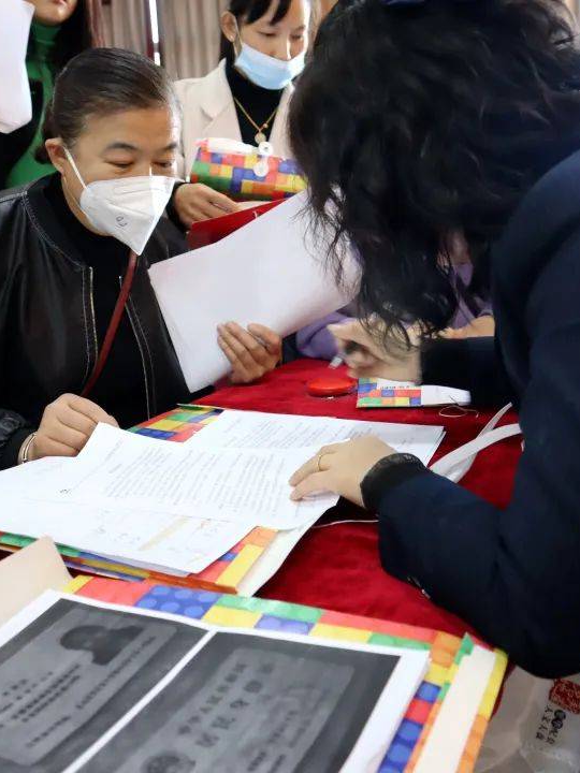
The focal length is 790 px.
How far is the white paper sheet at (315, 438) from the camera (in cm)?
99.8
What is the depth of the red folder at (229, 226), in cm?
134.4
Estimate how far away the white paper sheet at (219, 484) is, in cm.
81.8
